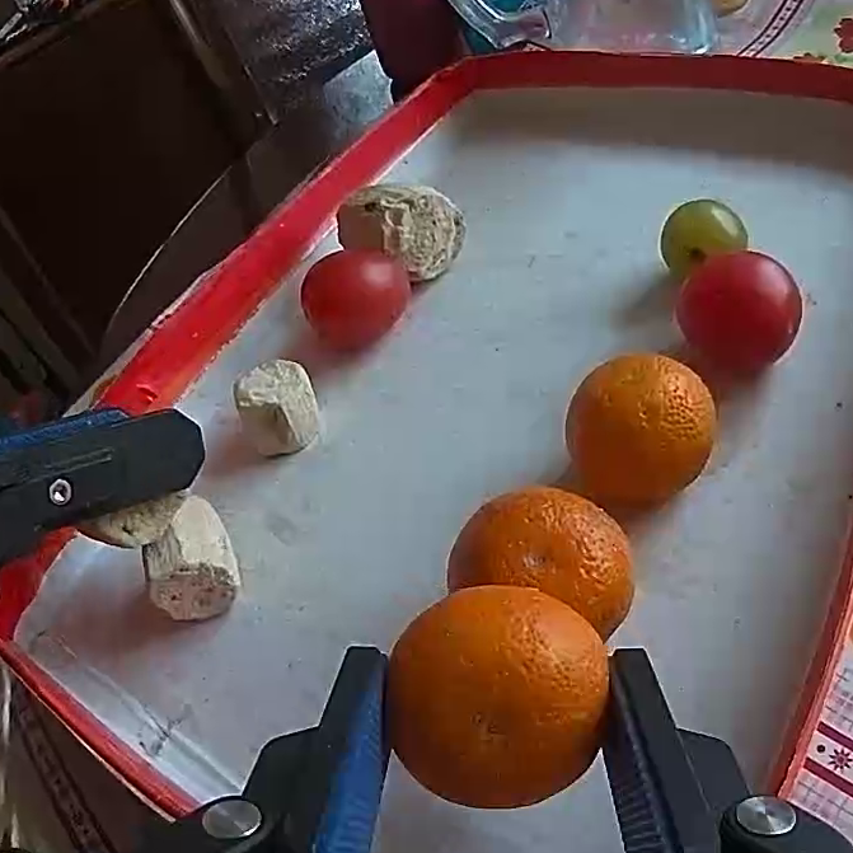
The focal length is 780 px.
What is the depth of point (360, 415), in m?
0.23
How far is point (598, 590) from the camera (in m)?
0.14
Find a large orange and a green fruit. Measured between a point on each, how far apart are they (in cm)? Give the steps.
Large orange: at (495, 680), depth ≈ 10.5 cm
Green fruit: at (707, 226), depth ≈ 20.8 cm
Gap across the image ≈ 11.5 cm
Depth gap = 20.8 - 10.5 = 10.3 cm
Distance = √(gap across the image² + depth gap²) = √(11.5² + 10.3²) = 15.4 cm
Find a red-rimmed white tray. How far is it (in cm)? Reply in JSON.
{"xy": [566, 158], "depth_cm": 28.9}
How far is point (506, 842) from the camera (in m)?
0.14
